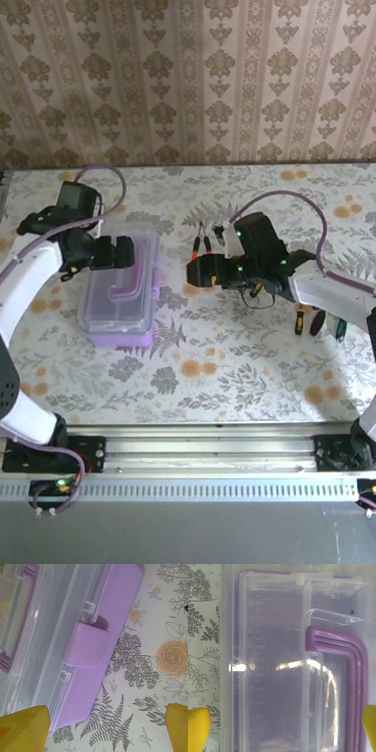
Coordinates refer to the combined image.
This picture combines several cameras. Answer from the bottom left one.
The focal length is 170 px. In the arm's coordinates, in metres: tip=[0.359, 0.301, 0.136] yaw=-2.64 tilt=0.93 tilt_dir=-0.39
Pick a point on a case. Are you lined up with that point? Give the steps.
Case: pixel (108, 596)
Going straight down, the gripper lands at: (177, 699)
Error right in the picture ≈ -0.045 m
Error up in the picture ≈ 0.116 m
Picture right, in the arm's axes = (cos(yaw), sin(yaw)) = (cos(-2.64), sin(-2.64)) = (-0.877, -0.481)
Picture up, in the arm's axes = (-sin(yaw), cos(yaw)) = (0.481, -0.877)
Move = error right · picture right + error up · picture up = -0.045 · (-0.877, -0.481) + 0.116 · (0.481, -0.877) = (0.095, -0.080) m
Goal = tip + move = (0.359, 0.301) + (0.095, -0.080) = (0.454, 0.221) m
Length of the move = √(0.095² + (-0.080)²) = 0.124 m
Lined up (within 0.02 m)? 0.124 ≥ 0.02, so no
